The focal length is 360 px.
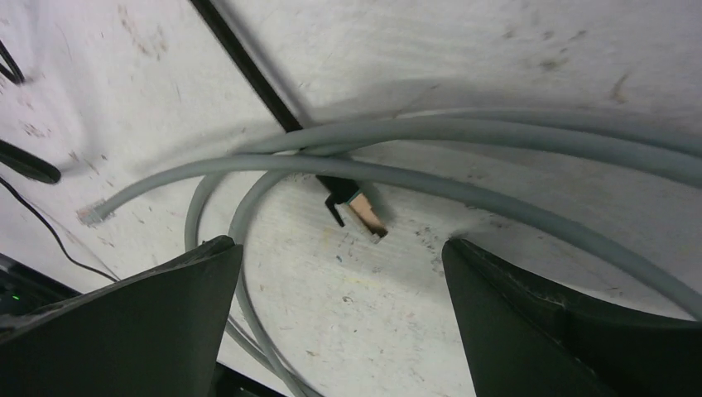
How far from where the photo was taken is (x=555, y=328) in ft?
0.228

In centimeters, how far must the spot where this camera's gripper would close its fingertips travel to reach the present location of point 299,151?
4.2

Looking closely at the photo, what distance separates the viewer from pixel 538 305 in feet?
0.249

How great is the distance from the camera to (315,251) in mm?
189

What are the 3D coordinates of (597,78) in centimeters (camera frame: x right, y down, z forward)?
(6.8, -3.3, 9.7)

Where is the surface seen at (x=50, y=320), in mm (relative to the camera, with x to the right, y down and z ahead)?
(-50, 20, 59)

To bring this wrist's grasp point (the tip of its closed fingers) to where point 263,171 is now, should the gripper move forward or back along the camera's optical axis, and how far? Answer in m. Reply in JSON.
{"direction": "forward", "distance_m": 0.022}

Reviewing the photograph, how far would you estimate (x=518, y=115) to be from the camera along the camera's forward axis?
0.110 meters

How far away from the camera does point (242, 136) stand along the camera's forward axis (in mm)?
163

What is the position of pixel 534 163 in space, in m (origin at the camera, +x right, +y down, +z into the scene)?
(0.061, -0.011, 0.118)

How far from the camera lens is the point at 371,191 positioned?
0.152 meters

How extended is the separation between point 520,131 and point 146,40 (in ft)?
0.507

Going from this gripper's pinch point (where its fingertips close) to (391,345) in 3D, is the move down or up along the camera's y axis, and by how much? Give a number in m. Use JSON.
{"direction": "down", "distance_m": 0.069}

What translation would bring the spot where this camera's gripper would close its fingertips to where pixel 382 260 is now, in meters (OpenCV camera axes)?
(0.020, 0.012, 0.024)

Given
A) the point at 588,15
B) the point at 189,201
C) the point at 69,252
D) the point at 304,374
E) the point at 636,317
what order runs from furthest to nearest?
the point at 69,252
the point at 304,374
the point at 189,201
the point at 588,15
the point at 636,317

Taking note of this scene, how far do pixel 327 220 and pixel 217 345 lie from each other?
2.87 inches

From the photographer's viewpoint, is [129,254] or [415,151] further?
[129,254]

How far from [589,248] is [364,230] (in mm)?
83

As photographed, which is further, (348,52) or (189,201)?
(189,201)

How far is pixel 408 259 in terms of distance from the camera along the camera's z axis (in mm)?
166

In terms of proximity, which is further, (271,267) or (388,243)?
(271,267)

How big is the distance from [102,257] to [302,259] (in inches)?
8.95

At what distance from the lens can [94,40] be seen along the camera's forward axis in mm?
166

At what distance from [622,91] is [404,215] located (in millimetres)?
84

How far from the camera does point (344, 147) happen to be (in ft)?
0.458

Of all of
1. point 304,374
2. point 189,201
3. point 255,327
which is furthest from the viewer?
point 304,374

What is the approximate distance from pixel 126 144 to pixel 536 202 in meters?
0.210
